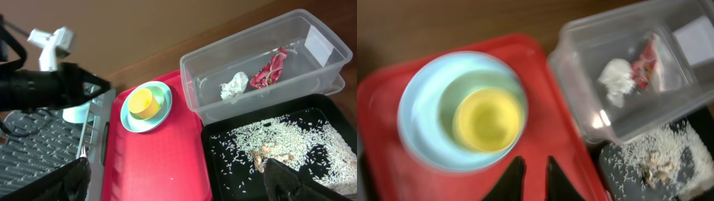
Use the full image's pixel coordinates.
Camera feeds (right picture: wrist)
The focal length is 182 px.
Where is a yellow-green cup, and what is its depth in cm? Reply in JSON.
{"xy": [488, 119], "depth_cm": 21.5}
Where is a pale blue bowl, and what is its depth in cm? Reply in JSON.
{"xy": [419, 122], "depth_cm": 27.1}
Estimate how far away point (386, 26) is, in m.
0.301
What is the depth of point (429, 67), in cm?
28.3
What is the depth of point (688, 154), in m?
0.370
